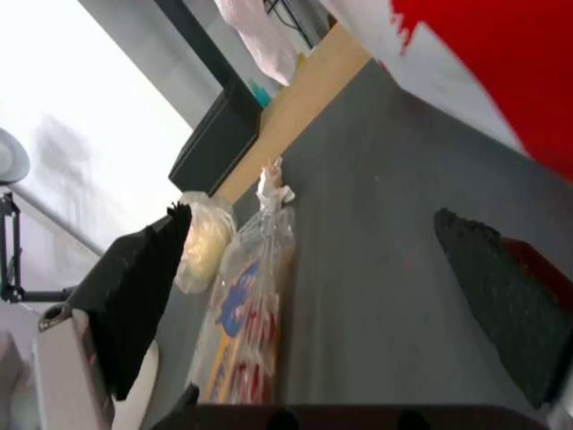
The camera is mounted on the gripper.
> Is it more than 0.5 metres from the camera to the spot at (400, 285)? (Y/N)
N
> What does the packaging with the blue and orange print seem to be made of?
It seems to be made of clear, thin plastic.
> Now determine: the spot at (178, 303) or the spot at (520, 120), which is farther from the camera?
For the spot at (178, 303) versus the spot at (520, 120), the deeper object is the spot at (178, 303).
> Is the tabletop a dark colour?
Yes, it's dark grey.
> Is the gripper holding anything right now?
No, its jaws are open and there's nothing gripped between them.
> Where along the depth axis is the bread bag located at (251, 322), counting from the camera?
The estimated depth of the bread bag located at (251, 322) from the camera is 0.252 metres.
